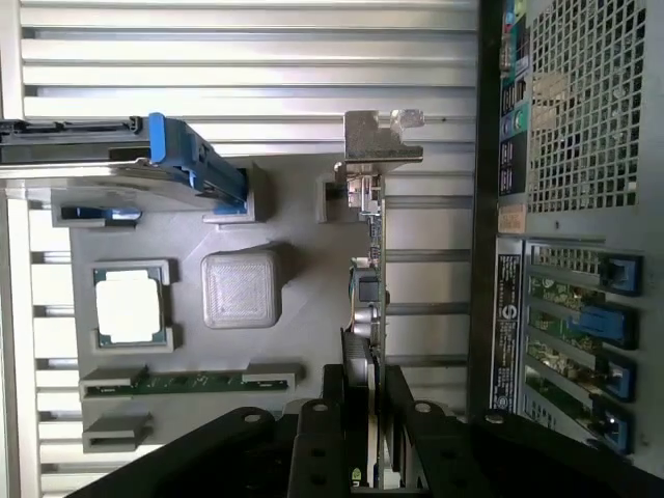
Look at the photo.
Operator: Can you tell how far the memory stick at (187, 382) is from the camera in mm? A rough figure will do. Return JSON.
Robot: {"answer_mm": 284}
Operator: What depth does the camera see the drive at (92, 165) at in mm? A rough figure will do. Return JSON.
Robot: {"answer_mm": 137}
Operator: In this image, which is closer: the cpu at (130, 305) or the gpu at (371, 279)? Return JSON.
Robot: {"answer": "gpu"}
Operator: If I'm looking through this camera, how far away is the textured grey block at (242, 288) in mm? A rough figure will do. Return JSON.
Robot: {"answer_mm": 153}
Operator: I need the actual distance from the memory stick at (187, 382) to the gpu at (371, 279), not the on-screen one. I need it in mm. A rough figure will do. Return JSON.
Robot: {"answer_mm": 197}
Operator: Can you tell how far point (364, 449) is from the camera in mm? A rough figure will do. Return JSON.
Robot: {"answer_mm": 133}
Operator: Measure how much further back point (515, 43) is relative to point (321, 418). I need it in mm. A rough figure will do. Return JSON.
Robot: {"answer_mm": 154}
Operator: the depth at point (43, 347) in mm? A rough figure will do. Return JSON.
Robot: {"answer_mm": 299}
